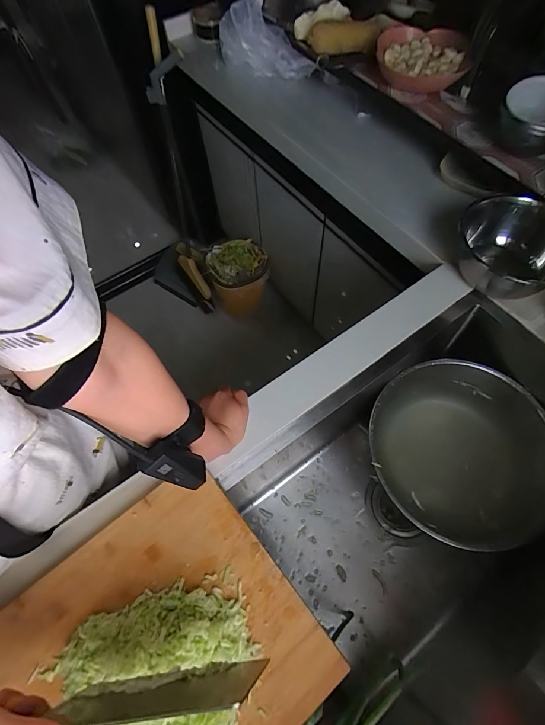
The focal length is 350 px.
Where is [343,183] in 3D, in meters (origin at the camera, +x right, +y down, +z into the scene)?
(0.148, -0.373, 0.735)

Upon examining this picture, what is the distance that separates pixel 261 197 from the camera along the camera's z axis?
3.784 ft

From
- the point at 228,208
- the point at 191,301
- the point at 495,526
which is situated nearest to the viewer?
the point at 495,526

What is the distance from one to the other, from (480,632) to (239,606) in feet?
1.34

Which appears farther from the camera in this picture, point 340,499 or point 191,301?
point 191,301

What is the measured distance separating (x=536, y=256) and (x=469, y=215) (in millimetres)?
132

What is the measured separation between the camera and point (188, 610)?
377mm

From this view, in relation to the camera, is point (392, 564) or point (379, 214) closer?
point (392, 564)

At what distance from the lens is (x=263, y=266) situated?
4.330 ft

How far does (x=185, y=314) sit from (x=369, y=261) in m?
0.96

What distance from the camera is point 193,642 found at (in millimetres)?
349

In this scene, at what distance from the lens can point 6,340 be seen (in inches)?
7.92

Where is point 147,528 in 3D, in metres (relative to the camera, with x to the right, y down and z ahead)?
(-0.155, 0.207, 0.428)

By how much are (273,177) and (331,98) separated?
0.25 m

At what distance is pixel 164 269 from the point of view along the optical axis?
5.303ft

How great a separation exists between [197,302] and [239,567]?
1.28 m

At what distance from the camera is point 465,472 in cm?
60.0

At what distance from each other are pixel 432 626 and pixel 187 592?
414 mm

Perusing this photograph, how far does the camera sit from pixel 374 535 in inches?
23.95

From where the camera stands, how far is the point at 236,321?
4.906 ft

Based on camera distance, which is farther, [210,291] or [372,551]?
[210,291]

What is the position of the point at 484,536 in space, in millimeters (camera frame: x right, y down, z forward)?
(330, 273, 520)

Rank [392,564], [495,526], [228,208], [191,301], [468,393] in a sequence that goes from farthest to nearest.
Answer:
[191,301]
[228,208]
[468,393]
[392,564]
[495,526]
